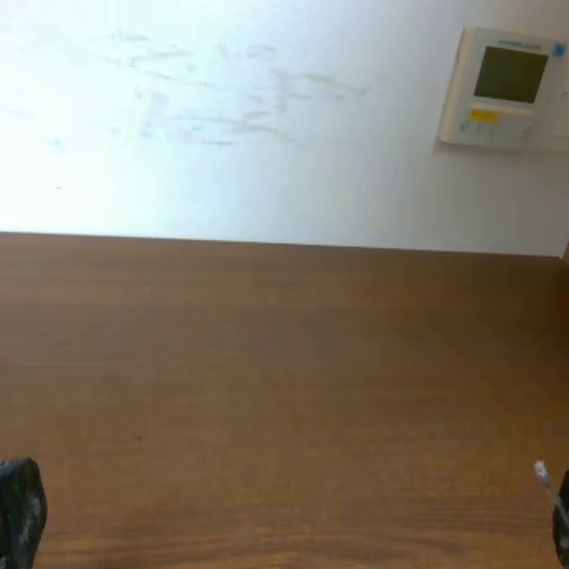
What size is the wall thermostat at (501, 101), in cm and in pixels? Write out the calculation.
True size ≈ 12.3 cm
Edge pixels: (493, 145), (515, 34)
Size in pixels = sqrt((515 - 493)^2 + (145 - 34)^2) = 113 px
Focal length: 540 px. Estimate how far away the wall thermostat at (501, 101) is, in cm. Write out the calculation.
Distance = focal length * true size / size in pixels = 540 * 12.3 / 113 = 58.8 cm
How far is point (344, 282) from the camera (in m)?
0.588
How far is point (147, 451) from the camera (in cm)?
33.2
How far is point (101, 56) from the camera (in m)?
0.509
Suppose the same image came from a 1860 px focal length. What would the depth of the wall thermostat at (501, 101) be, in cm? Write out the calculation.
Distance = focal length * true size / size in pixels = 1860 * 12.3 / 113 = 202.5 cm
